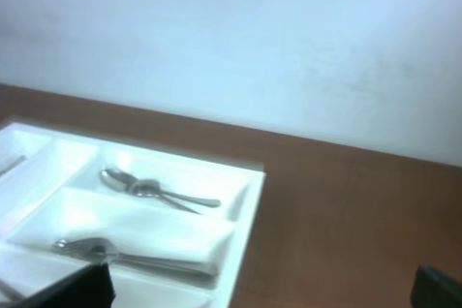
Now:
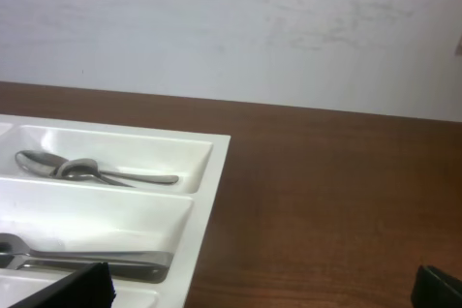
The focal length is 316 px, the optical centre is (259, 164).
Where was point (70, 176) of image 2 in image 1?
[139, 194]
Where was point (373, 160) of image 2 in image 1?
[381, 199]
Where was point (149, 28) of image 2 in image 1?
[203, 65]
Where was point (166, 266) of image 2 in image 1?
[211, 275]
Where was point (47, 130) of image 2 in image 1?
[124, 153]
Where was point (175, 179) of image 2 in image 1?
[218, 203]
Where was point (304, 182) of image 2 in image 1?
[320, 215]
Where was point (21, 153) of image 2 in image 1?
[105, 171]
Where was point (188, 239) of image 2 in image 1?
[231, 259]
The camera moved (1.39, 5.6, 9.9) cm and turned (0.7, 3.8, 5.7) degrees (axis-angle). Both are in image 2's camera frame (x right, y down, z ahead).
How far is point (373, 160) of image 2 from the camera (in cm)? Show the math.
Match in image 1: (381, 199)
Lens distortion: small
Corrected for the turn = (381, 199) rotated by (-0.7, -3.8, -5.7) degrees = (361, 191)
Parallax in y = 191 − 160 = 31 px
Pixels from centre = 191 − 164 = 27 px
Depth = (focal length × move down − pixels from centre × move ahead) / parallax = (316 × 5.6 − 27 × 9.9) / 31 = (1769.6 − 267.3) / 31 = 1502.3 / 31 = 48.5 cm
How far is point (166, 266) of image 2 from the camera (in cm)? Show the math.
Match in image 1: (211, 275)
Lens distortion: small
Corrected for the turn = (211, 275) rotated by (-0.7, -3.8, -5.7) degrees = (201, 286)
Parallax in x = 201 − 166 = 35 px
Pixels from centre = 201 − 259 = -58 px
Depth = (focal length × move right − pixels from centre × move ahead) / parallax = (316 × 1.39 − (-58) × 9.9) / 35 = (439.24 − (-574.2)) / 35 = 1013.44 / 35 = 29.0 cm
